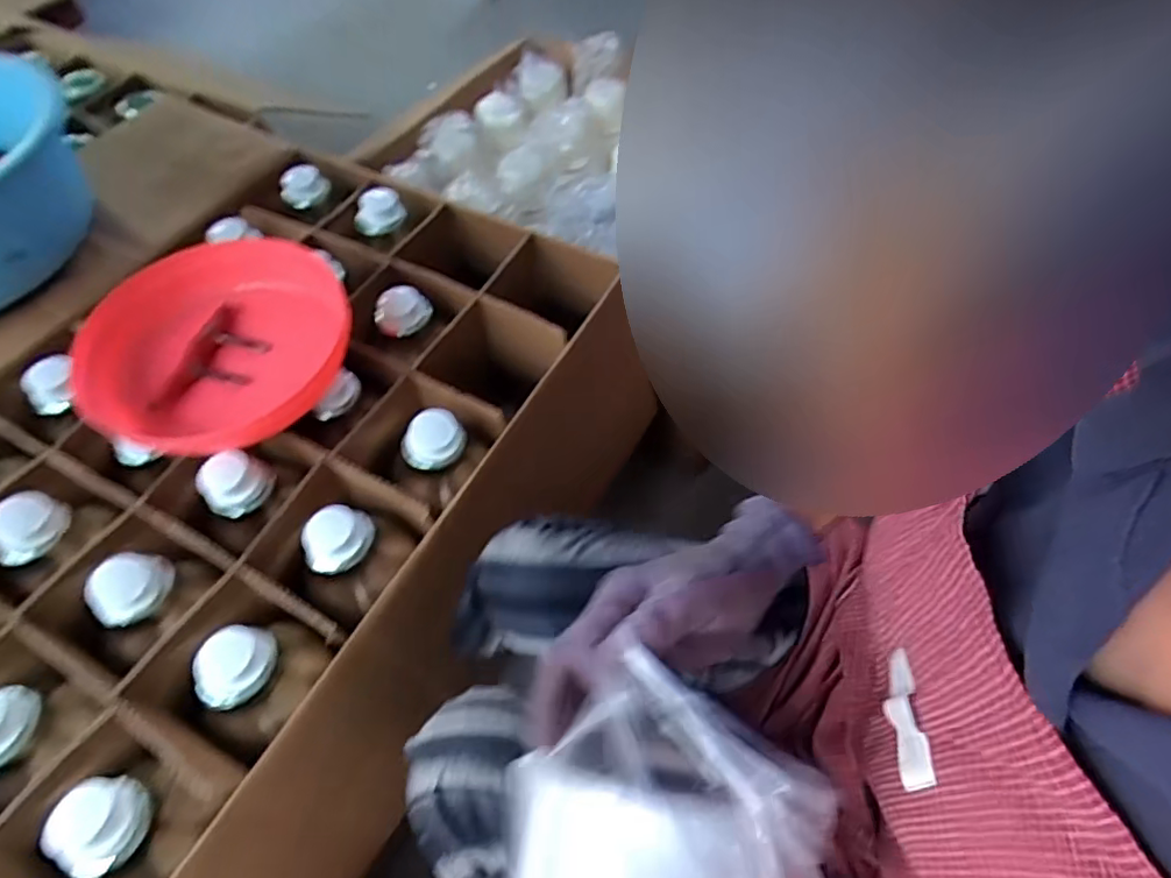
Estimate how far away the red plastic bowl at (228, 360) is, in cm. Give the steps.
Endpoints: (71, 345), (348, 345)
Real size: about 25.5 cm
Size in pixels = 348 - 71 = 277 px
Focal length: about 660 px
Depth = focal length * real size / size in pixels = 660 * 25.5 / 277 = 60.8 cm
